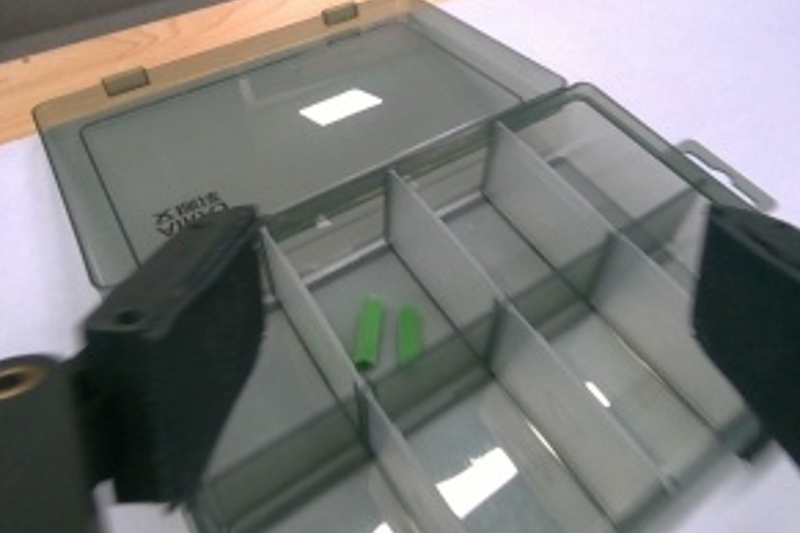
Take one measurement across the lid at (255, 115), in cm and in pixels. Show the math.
Physical size ≈ 20.0 cm
Endpoints: (64, 200), (461, 25)
Apparent size = sqrt((461 - 64)^2 + (200 - 25)^2) = 434 px
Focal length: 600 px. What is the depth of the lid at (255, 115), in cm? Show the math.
Depth = focal length * physical size / apparent size = 600 * 20.0 / 434 = 27.6 cm
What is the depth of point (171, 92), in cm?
28.3
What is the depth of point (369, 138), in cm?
26.9
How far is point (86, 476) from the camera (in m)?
0.048
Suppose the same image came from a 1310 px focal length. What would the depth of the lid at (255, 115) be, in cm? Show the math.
Depth = focal length * physical size / apparent size = 1310 * 20.0 / 434 = 60.4 cm
